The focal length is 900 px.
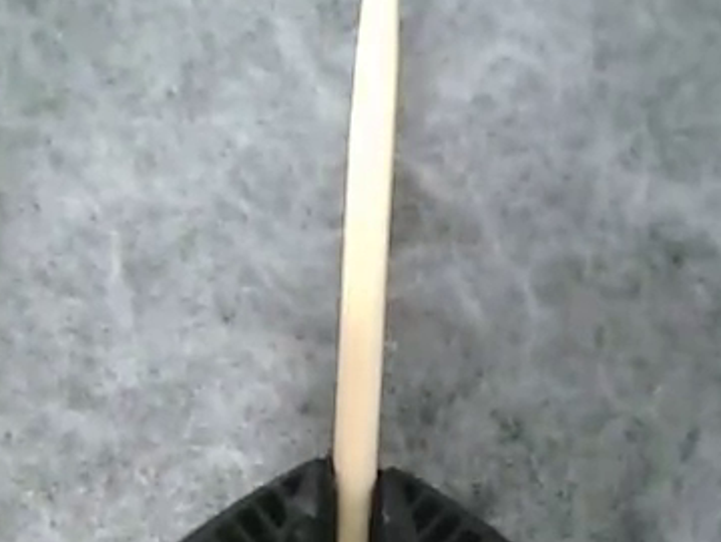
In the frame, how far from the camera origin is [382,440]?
4.94 inches

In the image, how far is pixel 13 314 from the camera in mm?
141

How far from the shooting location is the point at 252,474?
130mm

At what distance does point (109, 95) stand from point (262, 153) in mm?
25

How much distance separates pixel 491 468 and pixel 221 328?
0.044 m

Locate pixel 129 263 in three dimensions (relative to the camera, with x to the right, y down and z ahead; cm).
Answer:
(-3.4, -0.1, 13.7)

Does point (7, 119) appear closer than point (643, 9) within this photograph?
No

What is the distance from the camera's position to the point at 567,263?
120 mm

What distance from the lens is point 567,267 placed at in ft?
0.394

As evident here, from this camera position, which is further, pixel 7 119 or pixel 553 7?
pixel 7 119

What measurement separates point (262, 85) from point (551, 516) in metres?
0.073

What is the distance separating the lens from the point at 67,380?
13.8 cm

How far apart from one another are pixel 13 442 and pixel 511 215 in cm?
8.2

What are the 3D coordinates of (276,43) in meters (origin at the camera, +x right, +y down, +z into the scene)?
(-0.012, -0.032, 0.133)

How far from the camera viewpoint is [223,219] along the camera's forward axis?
13.3 centimetres

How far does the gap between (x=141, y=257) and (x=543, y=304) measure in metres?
0.059

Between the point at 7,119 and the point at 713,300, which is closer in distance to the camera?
the point at 713,300

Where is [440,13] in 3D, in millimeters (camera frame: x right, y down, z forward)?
(11, -35, 127)

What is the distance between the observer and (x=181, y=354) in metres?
0.134

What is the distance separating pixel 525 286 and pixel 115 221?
61 mm

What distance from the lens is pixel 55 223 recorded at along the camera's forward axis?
0.460ft
